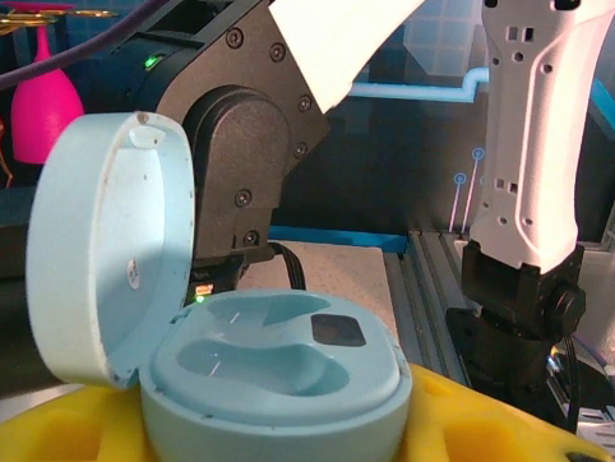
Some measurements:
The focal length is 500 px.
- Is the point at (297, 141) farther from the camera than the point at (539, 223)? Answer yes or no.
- no
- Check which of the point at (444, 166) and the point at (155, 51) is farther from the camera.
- The point at (444, 166), it's more distant.
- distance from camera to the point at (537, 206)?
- 356 mm or so.
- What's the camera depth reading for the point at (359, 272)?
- It's about 647 mm away.
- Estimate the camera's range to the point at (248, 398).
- 70 mm or so.
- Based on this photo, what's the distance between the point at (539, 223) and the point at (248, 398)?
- My estimate is 340 mm.
